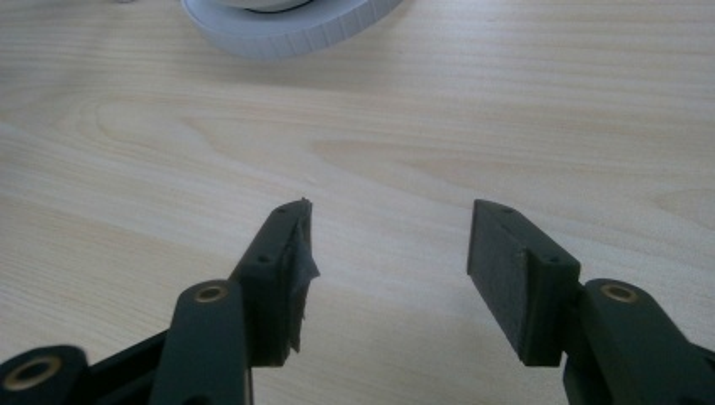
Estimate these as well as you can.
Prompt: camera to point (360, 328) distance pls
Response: 14.5 centimeters

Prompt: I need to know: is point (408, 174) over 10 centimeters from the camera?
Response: yes

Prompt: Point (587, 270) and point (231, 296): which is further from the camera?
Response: point (587, 270)

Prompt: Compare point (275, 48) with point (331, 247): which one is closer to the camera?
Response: point (331, 247)

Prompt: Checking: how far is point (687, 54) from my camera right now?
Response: 16.1 centimeters

